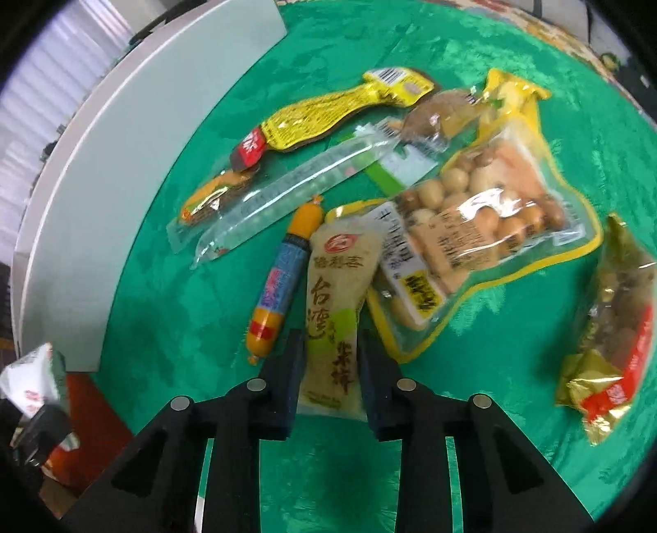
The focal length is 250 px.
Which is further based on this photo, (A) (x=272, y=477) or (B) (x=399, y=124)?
(B) (x=399, y=124)

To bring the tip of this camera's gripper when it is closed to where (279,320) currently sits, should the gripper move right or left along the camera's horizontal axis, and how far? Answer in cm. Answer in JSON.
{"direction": "left", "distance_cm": 2.4}

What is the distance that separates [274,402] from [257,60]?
335 millimetres

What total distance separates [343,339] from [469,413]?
0.06 metres

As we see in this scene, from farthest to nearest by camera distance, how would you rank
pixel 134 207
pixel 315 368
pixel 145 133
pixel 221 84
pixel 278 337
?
pixel 221 84 > pixel 134 207 > pixel 145 133 > pixel 278 337 > pixel 315 368

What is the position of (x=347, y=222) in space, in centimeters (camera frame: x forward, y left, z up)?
(12.4, -1.1, 2.4)

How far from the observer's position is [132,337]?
16.0 centimetres

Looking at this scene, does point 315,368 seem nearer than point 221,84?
Yes

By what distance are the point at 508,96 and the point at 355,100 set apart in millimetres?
120

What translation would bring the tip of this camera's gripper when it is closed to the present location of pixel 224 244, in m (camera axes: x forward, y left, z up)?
(0.017, 0.062, 0.052)

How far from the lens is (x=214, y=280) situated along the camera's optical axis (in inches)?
5.99

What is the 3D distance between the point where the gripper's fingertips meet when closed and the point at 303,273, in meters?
0.04

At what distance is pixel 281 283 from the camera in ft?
0.42

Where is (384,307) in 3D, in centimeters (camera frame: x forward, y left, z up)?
(11.9, -2.9, -1.8)

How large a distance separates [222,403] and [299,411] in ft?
0.19

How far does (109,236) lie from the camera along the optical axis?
0.521ft

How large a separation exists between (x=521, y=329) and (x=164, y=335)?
228mm

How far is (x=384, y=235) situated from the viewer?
0.378ft

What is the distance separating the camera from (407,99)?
139mm

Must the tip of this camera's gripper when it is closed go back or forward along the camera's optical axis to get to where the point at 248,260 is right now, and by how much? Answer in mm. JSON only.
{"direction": "forward", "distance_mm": 21}

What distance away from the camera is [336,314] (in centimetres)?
11.2

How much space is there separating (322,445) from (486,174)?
0.16m

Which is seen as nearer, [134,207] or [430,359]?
[430,359]

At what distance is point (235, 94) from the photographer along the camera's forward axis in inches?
8.04

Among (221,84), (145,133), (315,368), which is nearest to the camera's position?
(315,368)

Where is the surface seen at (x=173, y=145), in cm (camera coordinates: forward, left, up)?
(18.6, 14.3, 11.9)

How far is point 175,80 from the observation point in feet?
0.49
